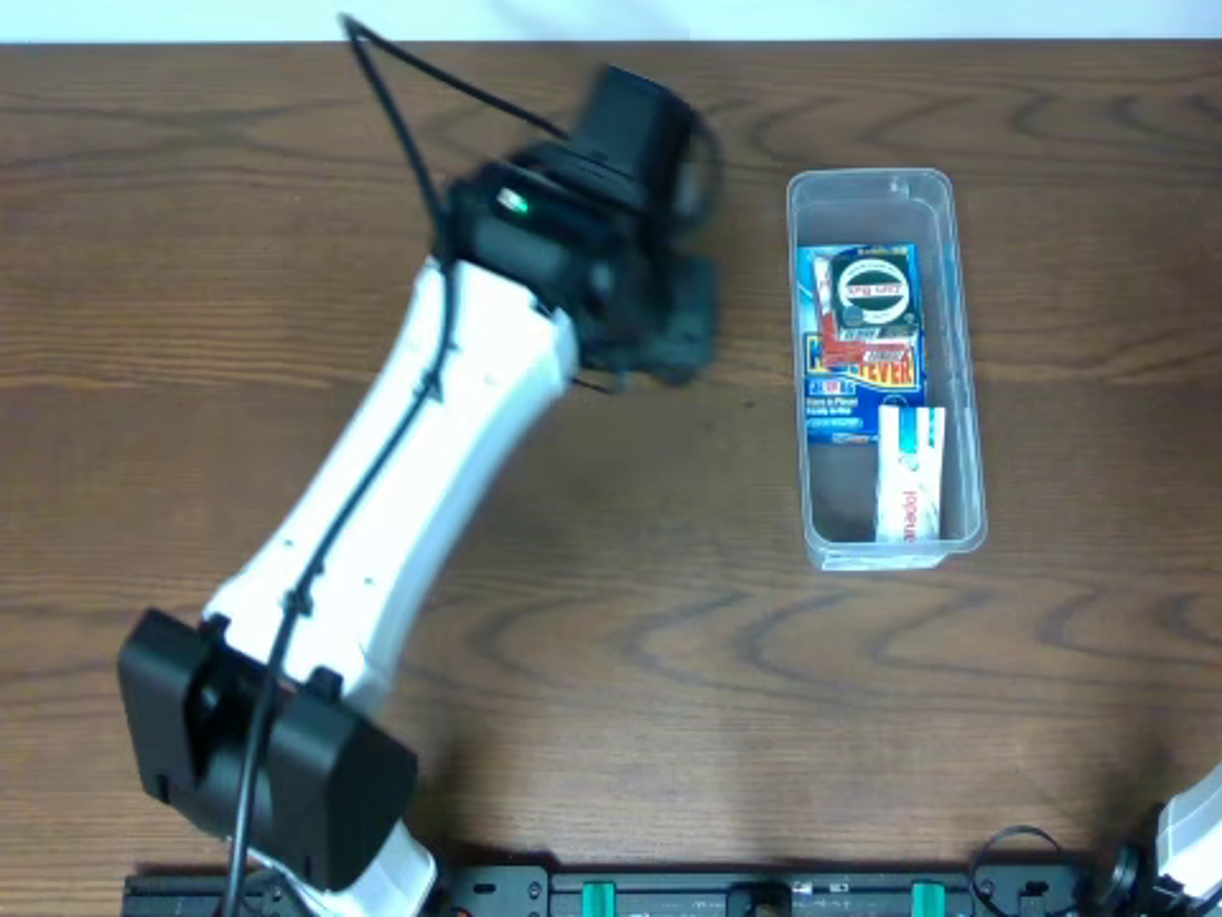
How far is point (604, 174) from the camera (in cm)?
55.8
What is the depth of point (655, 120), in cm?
55.5
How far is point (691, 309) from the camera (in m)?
0.671
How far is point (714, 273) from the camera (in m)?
0.669
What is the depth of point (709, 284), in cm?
67.0
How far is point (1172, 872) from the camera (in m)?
0.669
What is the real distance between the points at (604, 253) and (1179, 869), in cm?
48.0
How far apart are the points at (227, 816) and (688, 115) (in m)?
0.382
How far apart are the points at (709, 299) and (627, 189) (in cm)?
12.6
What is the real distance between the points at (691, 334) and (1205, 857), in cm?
41.2
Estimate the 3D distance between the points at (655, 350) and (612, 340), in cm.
5.4
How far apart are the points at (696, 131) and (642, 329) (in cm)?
11.0
